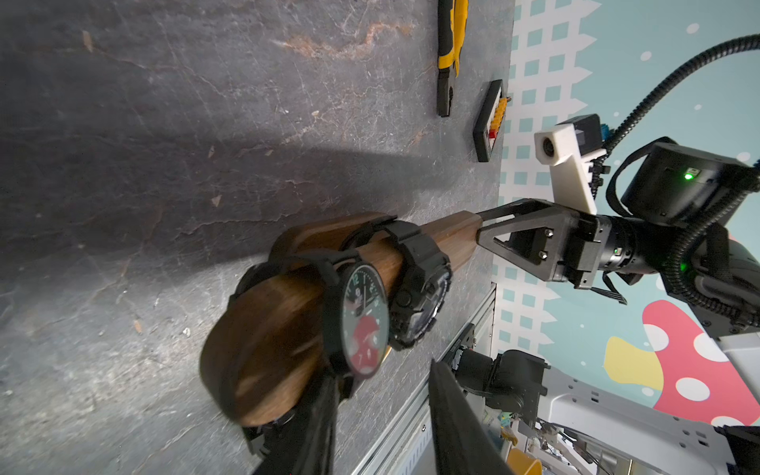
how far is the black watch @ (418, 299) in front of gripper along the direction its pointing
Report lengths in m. 0.044 m.
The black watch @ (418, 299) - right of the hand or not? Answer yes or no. Yes.
